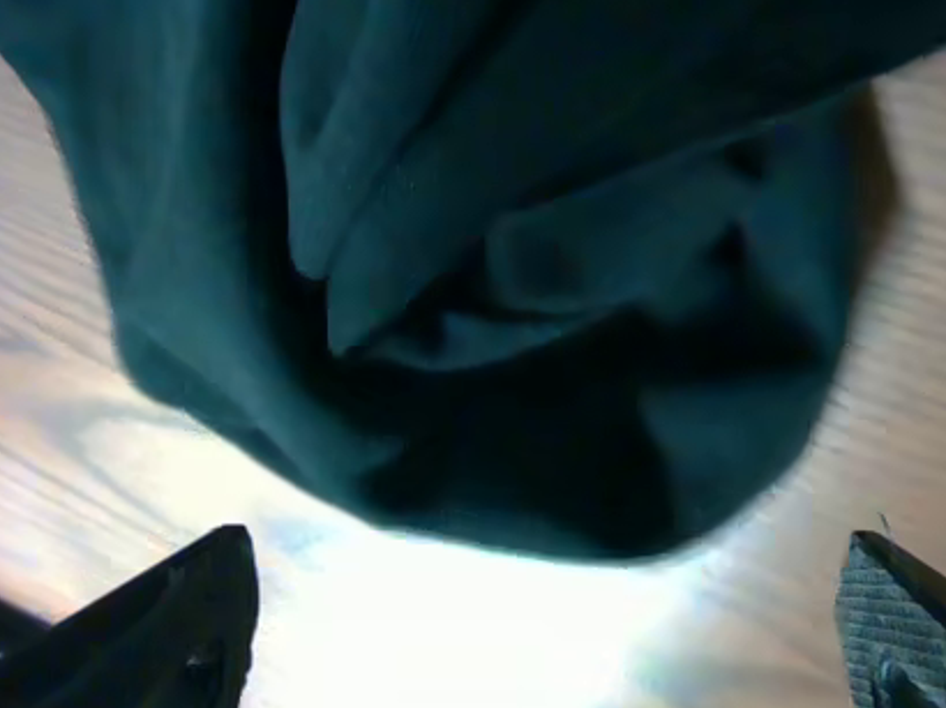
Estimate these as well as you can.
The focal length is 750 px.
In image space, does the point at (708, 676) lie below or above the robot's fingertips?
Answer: below
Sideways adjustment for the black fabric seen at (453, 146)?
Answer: left: 1.2cm
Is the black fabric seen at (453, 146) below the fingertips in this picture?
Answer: no
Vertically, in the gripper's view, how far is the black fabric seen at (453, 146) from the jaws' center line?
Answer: up: 5.1cm
